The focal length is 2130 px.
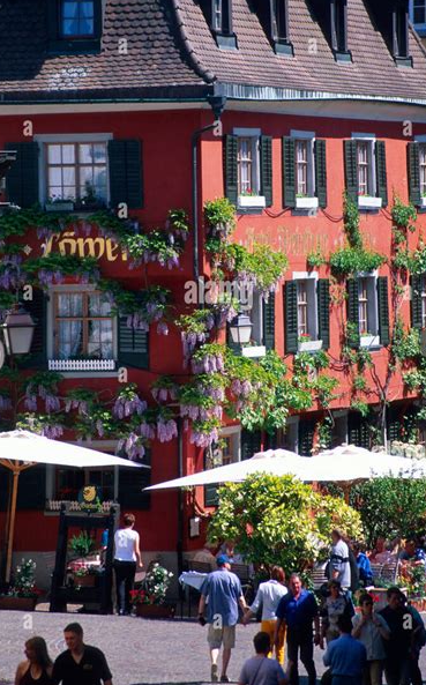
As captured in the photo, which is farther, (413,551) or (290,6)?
(290,6)

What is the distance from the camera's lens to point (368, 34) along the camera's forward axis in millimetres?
41439

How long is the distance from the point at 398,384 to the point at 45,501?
940 centimetres

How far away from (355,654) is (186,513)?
52.7ft

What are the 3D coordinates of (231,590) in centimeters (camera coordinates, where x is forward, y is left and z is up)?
(2288, -20, -267)

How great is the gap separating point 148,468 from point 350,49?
10602 mm

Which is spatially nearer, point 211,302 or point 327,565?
point 327,565

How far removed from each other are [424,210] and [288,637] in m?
20.8

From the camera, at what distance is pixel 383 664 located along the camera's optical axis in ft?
66.0

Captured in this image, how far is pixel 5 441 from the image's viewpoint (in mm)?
31053

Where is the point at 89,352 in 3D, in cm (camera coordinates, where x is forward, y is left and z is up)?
(3445, 200, -17)

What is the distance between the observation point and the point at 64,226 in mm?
34053

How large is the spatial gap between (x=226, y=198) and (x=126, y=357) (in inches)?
121

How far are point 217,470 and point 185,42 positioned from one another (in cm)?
767

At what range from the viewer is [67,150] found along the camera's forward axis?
3435 centimetres

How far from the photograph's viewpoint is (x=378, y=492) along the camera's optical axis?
3249 cm

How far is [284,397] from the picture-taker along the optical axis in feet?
118

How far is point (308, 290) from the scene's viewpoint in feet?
124

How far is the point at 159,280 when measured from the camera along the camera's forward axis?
34.1m

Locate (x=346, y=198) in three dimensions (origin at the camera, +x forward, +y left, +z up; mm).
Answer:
(38722, -2440, 2629)
